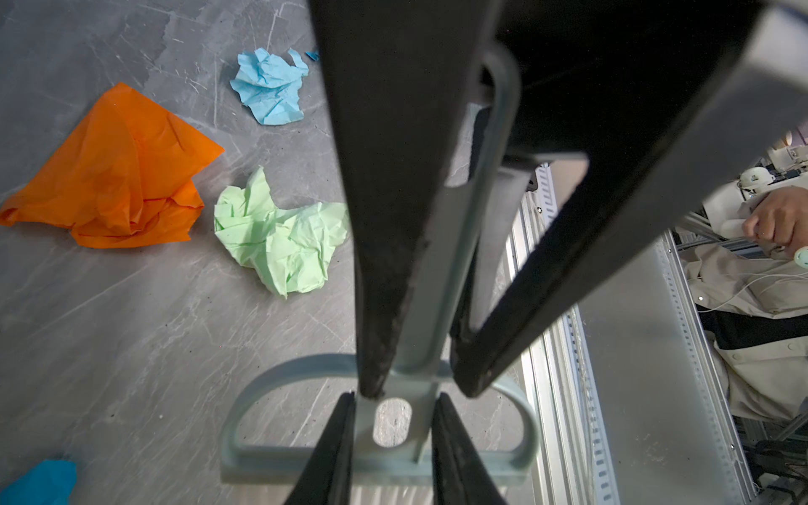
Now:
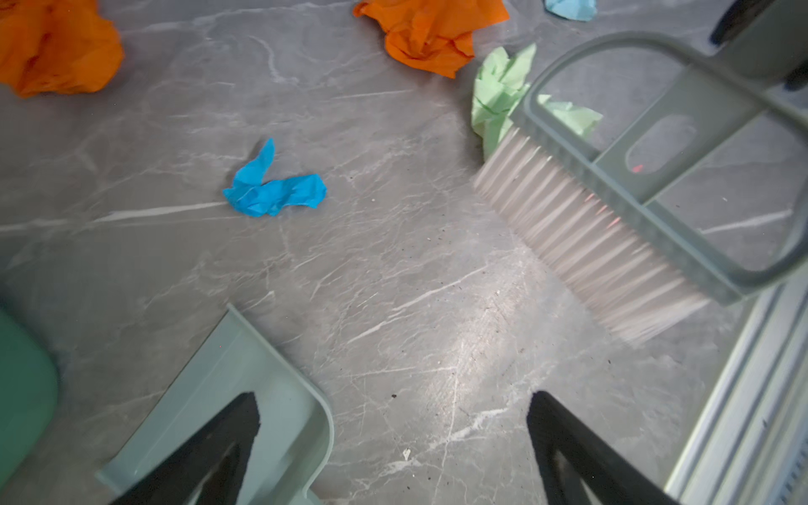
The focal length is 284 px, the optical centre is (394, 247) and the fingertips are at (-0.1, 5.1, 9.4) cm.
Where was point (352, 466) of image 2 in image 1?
out of view
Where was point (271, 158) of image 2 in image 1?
out of view
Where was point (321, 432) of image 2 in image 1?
out of view
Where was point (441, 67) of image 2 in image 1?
[169, 233]
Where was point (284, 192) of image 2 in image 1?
out of view
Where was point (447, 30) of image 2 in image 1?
[158, 189]
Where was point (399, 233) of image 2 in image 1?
[217, 425]
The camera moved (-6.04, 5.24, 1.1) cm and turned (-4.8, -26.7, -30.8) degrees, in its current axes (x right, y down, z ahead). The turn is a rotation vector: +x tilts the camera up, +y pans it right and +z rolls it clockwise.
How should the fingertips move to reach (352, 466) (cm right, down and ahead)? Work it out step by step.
In image 1: out of view, so can't triangulate
Depth by eye: about 21.1 cm
Right of the camera: about -3.1 cm
Down from the camera: about 15.3 cm
Offset = (right, down, depth) - fingertips = (-3.1, 15.3, 21.1) - (-0.1, 5.1, 9.4) = (-3.0, 10.2, 11.7) cm
Would the fingertips close on that exact spot? no
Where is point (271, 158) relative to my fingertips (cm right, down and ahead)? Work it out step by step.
In image 1: out of view, so can't triangulate
Depth by eye: about 19.5 cm
Right of the camera: about -8.5 cm
Down from the camera: about -5.7 cm
Offset = (right, down, depth) - fingertips = (-8.5, -5.7, 19.5) - (-0.1, 5.1, 9.4) = (-8.4, -10.8, 10.1) cm
Would the fingertips close on that exact spot? no
